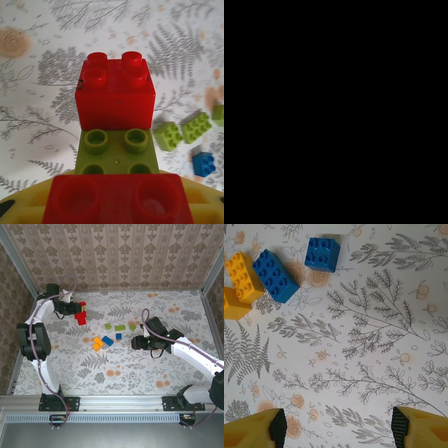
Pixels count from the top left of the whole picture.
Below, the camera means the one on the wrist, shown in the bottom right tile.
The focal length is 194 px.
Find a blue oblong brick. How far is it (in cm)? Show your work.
Location: (277, 275)
Edge pixels: (259, 256), (290, 297)
Apparent size = sqrt((290 - 259)^2 + (297 - 256)^2) = 51 px
Real size: about 6.4 cm
Depth = focal length * real size / apparent size = 194 * 6.4 / 51 = 24.3 cm
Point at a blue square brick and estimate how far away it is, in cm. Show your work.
Location: (322, 254)
Edge pixels: (307, 251), (338, 257)
Apparent size = sqrt((338 - 307)^2 + (257 - 251)^2) = 32 px
Real size: about 3.6 cm
Depth = focal length * real size / apparent size = 194 * 3.6 / 32 = 21.8 cm
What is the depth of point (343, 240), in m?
0.223
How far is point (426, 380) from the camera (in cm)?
19.1
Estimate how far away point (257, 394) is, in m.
0.279
